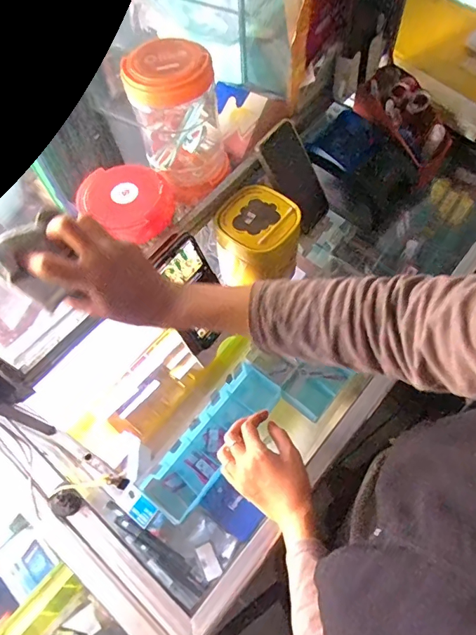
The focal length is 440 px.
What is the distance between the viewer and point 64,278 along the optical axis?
400 mm

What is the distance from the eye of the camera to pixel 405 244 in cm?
86.1

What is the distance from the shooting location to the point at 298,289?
0.416 meters

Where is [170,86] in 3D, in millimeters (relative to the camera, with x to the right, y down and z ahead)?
(-77, -265, 509)

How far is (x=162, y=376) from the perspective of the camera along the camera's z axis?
955 mm

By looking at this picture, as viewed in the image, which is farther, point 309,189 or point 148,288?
point 309,189

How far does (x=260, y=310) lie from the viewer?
1.378 feet

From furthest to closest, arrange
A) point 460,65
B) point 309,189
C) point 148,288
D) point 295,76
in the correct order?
point 460,65
point 309,189
point 295,76
point 148,288

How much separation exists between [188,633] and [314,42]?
0.756 metres

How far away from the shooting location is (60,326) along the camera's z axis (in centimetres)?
52.4

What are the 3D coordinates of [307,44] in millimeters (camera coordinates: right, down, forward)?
(94, -367, 597)

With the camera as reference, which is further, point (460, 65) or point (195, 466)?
point (460, 65)

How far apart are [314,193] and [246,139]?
0.137 meters

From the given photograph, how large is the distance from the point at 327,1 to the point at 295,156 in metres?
0.197

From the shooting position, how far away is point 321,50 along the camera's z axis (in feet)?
2.038

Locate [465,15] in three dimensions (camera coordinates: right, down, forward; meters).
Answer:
(0.447, -0.595, 0.873)

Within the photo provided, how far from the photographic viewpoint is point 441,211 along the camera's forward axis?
2.761 ft

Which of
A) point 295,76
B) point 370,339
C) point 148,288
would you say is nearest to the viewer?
point 370,339

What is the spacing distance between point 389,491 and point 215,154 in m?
0.504

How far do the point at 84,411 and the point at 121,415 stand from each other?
0.416ft

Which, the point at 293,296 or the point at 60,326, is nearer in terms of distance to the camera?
the point at 293,296

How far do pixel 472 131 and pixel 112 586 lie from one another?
892 mm

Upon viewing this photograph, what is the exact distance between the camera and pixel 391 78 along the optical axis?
0.725 meters
